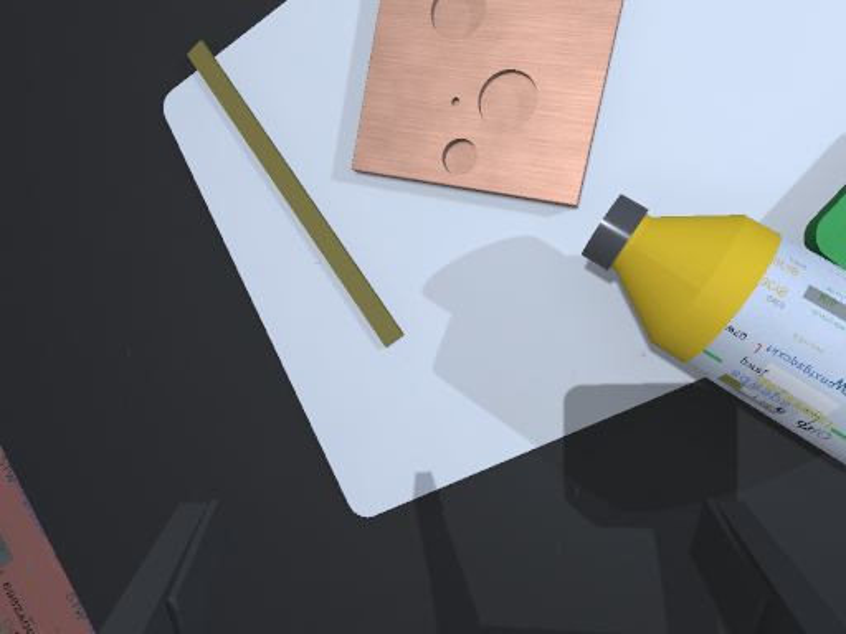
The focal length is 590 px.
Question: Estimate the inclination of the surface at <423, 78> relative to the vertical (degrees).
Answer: About 90°.

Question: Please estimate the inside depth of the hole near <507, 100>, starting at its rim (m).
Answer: About 0.005m.

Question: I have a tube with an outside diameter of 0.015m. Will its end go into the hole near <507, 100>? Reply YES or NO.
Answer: YES.

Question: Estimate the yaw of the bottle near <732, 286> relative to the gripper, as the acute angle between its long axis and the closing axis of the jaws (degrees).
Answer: About 32°.

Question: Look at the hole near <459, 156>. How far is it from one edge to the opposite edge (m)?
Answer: About 0.018m.

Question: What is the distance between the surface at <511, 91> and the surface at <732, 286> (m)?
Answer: About 0.142m.

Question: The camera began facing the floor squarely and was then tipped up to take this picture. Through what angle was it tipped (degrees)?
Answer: About 18°.

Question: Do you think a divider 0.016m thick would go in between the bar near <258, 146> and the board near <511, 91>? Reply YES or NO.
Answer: YES.

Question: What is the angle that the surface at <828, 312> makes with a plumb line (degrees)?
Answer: About 68°.

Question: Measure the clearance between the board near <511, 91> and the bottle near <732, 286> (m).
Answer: About 0.018m.

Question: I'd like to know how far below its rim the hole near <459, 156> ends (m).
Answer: About 0.007m.

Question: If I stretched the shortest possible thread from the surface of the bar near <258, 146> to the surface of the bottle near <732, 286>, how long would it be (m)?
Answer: About 0.104m.

